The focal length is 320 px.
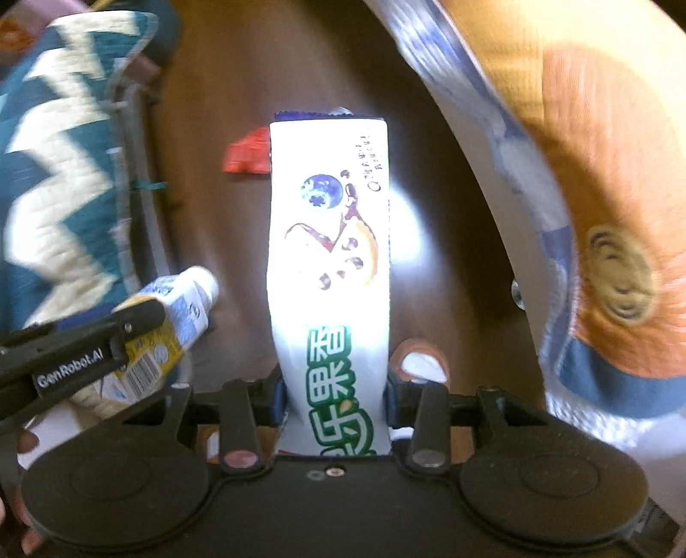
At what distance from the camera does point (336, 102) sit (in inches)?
20.82

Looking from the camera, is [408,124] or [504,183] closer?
[504,183]

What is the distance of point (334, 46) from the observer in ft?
1.71

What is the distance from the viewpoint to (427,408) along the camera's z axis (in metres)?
0.08

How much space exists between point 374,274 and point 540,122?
0.17 metres

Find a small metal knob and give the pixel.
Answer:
(517, 294)

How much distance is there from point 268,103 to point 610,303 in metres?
0.64

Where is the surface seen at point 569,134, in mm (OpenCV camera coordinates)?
(148, -101, 144)

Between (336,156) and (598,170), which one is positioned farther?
(598,170)

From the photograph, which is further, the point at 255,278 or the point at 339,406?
the point at 255,278

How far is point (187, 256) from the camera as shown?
0.58 meters

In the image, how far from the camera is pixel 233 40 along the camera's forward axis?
0.55 m

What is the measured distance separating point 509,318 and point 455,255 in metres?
0.15

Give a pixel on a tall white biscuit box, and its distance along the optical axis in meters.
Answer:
(330, 257), 0.108 meters

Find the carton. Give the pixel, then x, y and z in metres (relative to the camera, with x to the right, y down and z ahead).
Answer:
[171, 317], at (-0.119, 0.018, 0.206)

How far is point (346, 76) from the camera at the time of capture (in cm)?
52.2

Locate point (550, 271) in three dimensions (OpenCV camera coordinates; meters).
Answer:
(0.192, -0.019, 0.239)

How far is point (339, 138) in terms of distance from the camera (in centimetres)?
10.9

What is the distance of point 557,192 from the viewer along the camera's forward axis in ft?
0.61

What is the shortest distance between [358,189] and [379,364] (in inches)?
2.42
